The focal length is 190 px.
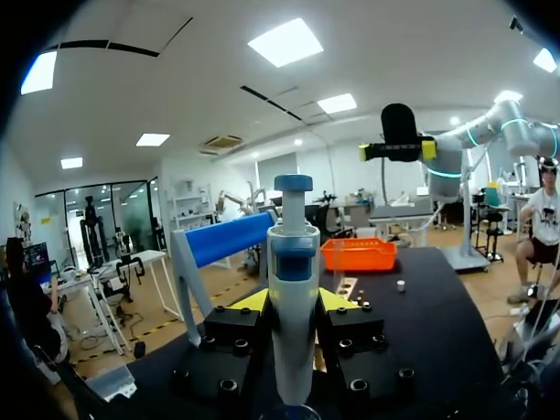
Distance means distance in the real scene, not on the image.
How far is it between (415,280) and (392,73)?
9.132 feet

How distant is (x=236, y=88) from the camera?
7.312 ft

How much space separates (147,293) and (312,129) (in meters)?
4.45

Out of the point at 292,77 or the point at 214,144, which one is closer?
the point at 292,77

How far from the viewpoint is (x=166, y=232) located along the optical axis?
4.38 metres

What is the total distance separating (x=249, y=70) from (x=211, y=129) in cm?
186.0

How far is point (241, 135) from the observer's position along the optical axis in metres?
4.17

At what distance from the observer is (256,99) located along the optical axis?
2.64 m

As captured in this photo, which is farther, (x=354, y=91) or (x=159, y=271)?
(x=159, y=271)

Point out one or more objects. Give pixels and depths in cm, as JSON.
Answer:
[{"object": "pipette", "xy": [292, 300], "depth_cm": 9.2}]

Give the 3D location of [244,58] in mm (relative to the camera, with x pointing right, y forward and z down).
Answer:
(-411, 1614, -1654)

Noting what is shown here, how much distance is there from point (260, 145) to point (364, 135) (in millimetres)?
2816

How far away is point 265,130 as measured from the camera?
13.404 feet

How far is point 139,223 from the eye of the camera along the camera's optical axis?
469.2 centimetres

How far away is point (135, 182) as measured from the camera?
4681mm

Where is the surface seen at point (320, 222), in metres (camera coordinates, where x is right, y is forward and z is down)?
(0.462, 2.176, 0.145)

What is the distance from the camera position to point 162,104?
6.883 ft

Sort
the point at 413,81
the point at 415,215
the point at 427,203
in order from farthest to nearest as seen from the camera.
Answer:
1. the point at 427,203
2. the point at 413,81
3. the point at 415,215
